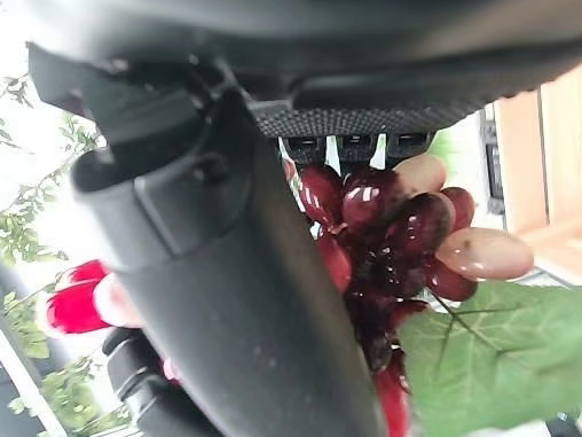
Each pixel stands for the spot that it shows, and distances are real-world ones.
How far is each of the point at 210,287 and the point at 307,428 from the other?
0.046m

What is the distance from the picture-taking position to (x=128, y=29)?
0.048 metres

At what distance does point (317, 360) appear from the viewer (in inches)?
2.92

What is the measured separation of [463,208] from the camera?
13.5 centimetres

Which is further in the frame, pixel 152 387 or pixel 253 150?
pixel 152 387

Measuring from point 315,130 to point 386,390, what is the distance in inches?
3.95

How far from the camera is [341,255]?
11.3 cm

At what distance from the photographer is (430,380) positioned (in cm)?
12.5

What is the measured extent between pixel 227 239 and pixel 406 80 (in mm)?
39

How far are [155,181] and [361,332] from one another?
0.106 meters

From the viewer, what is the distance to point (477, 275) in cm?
12.0

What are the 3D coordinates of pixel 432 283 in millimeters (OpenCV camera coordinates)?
(54, 25, 128)

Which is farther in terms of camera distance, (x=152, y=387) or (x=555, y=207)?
(x=555, y=207)

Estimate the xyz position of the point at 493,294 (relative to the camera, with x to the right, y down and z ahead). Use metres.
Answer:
(0.076, 0.028, 0.125)

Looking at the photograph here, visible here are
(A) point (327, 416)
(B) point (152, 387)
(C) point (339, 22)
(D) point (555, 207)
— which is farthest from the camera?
(D) point (555, 207)

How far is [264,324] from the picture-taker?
0.067 m

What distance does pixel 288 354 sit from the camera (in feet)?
0.231
